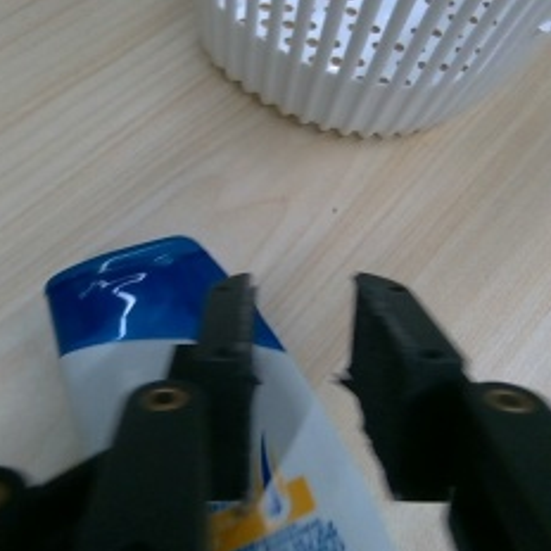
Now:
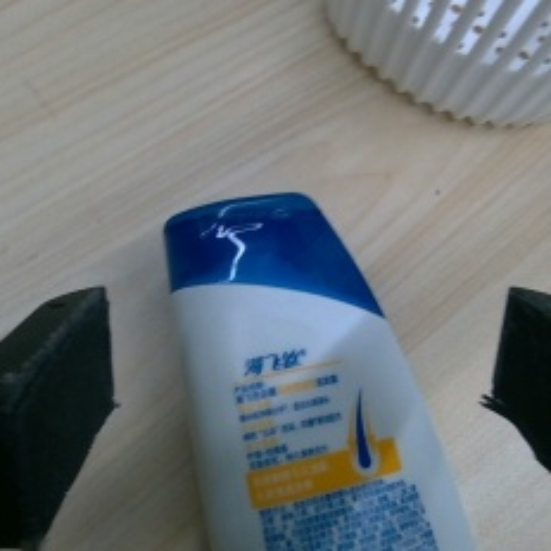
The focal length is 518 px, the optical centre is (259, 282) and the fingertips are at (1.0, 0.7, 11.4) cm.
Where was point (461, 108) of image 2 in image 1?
[346, 124]
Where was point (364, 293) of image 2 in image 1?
[262, 330]
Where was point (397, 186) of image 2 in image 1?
[294, 209]
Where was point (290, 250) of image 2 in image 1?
[182, 296]
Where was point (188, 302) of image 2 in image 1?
[78, 367]
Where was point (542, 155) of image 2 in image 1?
[433, 159]
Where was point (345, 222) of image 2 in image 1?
[244, 253]
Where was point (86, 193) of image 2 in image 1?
out of view
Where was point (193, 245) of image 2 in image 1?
[78, 305]
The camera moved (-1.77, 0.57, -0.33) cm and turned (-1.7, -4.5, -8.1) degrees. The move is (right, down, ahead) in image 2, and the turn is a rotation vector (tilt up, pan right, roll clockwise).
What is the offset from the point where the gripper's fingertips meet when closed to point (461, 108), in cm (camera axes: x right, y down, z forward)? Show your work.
Same point in image 1: (346, 124)
Lens distortion: small
Without the rotation = (346, 124) rotated by (1.7, 4.5, 8.1) degrees = (413, 121)
Parallax in x = 413 - 461 = -48 px
Pixels from centre = 413 - 259 = 154 px
Depth = (focal length · move right - pixels from centre · move ahead) / parallax = (518 · (-1.77) - 154 · (-0.33)) / (-48) = (-916.86 - (-50.82)) / (-48) = -866.04 / (-48) = 18.0 cm
Right of the camera = (x - centre x) · depth / focal length = (461 - 259) · 18.0 / 518 = 7.0 cm
Down from the camera = (y - centre y) · depth / focal length = (108 - 282) · 18.0 / 518 = -6.0 cm
From the fingertips = (right, down, depth) - fingertips = (7.0, -6.0, 18.0) - (1.0, 0.7, 11.4) = (6.0, -6.7, 6.6) cm
Would the fingertips close on that exact spot? no
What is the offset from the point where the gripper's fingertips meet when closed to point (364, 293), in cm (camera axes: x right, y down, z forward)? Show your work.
Same point in image 1: (262, 330)
Lens distortion: small
Without the rotation = (262, 330) rotated by (1.7, 4.5, 8.1) degrees = (297, 318)
Parallax in x = 297 - 364 = -67 px
Pixels from centre = 297 - 259 = 38 px
Depth = (focal length · move right - pixels from centre · move ahead) / parallax = (518 · (-1.77) - 38 · (-0.33)) / (-67) = (-916.86 - (-12.54)) / (-67) = -904.32 / (-67) = 13.5 cm
Right of the camera = (x - centre x) · depth / focal length = (364 - 259) · 13.5 / 518 = 2.7 cm
Down from the camera = (y - centre y) · depth / focal length = (293 - 282) · 13.5 / 518 = 0.3 cm
From the fingertips = (right, down, depth) - fingertips = (2.7, 0.3, 13.5) - (1.0, 0.7, 11.4) = (1.7, -0.4, 2.1) cm
Would the fingertips close on that exact spot? no
